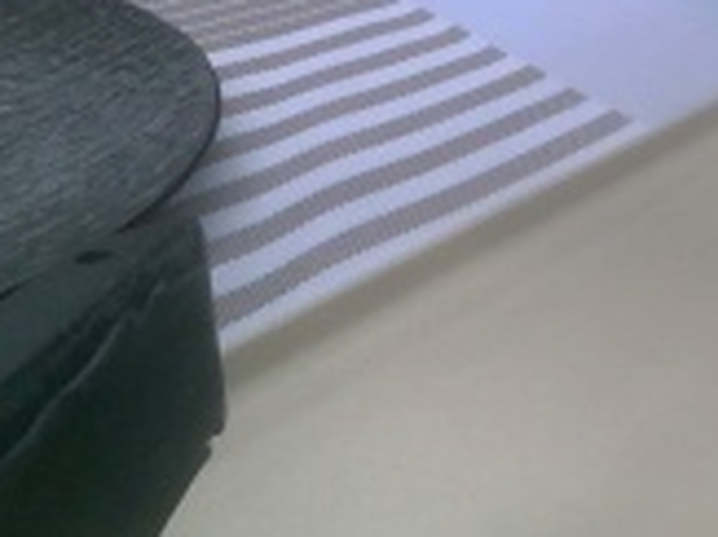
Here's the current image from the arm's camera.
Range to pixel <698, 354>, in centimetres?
That's 25.5 cm.
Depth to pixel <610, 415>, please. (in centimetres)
About 23.8 cm from the camera.
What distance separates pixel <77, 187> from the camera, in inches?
11.8 in, roughly.
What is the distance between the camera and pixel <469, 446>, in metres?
Pixel <469, 446> sits about 0.232 m away.
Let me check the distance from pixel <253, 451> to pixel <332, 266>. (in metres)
It's about 0.071 m.
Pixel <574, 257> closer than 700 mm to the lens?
Yes.
